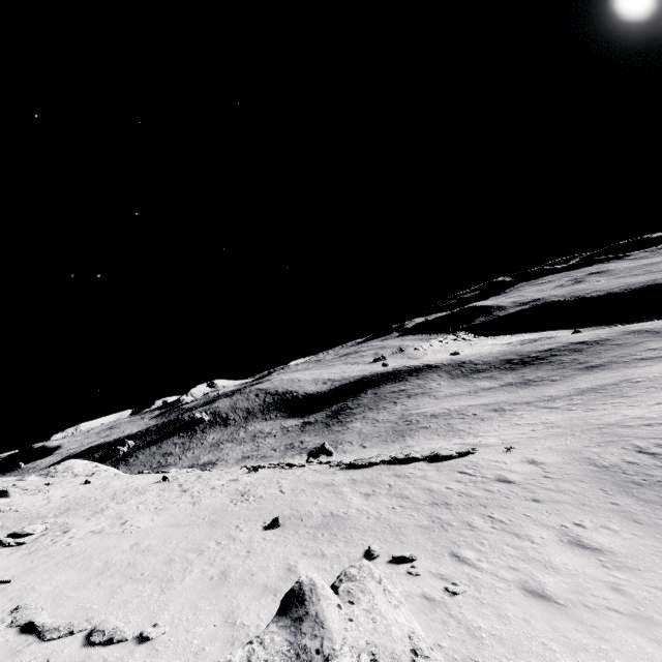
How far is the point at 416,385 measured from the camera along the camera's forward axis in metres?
73.9

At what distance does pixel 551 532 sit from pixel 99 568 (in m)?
14.7

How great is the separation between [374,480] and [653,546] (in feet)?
36.6

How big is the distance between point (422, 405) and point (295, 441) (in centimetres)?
2586

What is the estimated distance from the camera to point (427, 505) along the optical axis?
13977 mm

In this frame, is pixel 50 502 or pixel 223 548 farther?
pixel 50 502

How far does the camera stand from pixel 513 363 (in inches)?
2719

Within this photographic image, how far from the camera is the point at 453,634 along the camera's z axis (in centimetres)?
684

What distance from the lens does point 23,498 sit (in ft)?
74.4

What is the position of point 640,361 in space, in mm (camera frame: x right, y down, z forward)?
(43463, 4281, 46438)

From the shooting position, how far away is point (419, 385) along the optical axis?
241 feet

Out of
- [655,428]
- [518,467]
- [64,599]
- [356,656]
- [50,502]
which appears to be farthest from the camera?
[50,502]

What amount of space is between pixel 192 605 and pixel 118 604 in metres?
2.00

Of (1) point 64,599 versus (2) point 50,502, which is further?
(2) point 50,502

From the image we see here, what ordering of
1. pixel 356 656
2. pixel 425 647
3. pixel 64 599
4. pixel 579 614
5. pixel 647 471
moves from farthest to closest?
pixel 647 471 > pixel 64 599 > pixel 579 614 > pixel 425 647 > pixel 356 656

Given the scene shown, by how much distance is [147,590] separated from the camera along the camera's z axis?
9.13 metres

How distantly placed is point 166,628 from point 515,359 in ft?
253

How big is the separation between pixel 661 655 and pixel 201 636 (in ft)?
29.3

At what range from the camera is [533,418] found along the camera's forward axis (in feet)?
108

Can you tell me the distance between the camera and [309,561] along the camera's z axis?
10.4m

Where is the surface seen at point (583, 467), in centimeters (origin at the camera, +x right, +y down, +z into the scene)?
(1199, 645, 1569)

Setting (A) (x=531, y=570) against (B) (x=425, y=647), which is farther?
(A) (x=531, y=570)

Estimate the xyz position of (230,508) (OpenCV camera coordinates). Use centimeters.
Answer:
(-498, 876, 1634)
